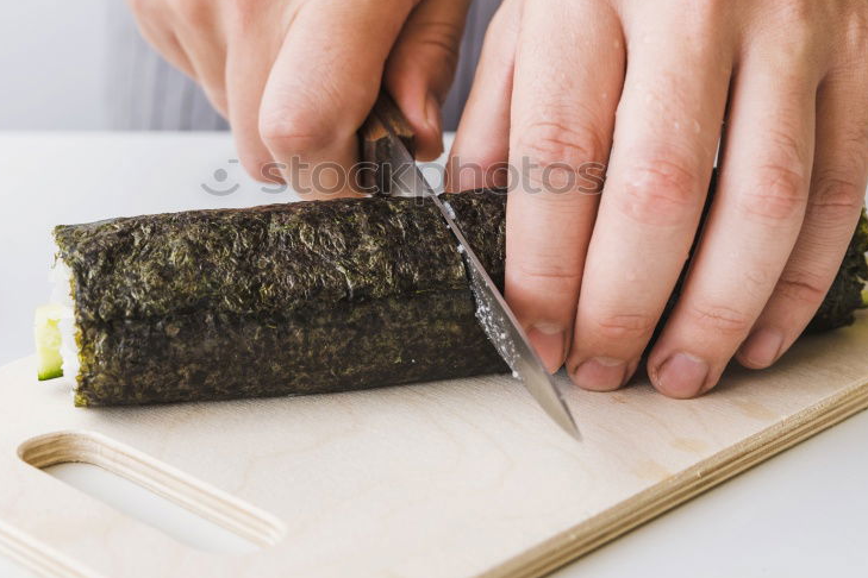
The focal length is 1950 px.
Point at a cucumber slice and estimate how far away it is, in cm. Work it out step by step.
Position in the image: (49, 341)
Edge pixels: (48, 305), (49, 378)
Span in the image = √((49 − 48)² + (378 − 305)²) = 73 px
Real span ≈ 1.7 cm
Depth = focal length × real span / span in the image = 1950 × 1.7 / 73 = 45.4 cm
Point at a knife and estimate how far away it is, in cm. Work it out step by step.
Position in the image: (486, 293)
Edge pixels: (372, 110), (579, 440)
Span in the image = √((579 − 372)² + (440 − 110)²) = 390 px
Real span ≈ 9.2 cm
Depth = focal length × real span / span in the image = 1950 × 9.2 / 390 = 46.0 cm
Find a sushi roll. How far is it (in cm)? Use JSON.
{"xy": [292, 302], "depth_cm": 44.7}
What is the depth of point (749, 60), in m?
0.433
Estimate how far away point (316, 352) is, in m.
0.447
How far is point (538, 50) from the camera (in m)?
0.437
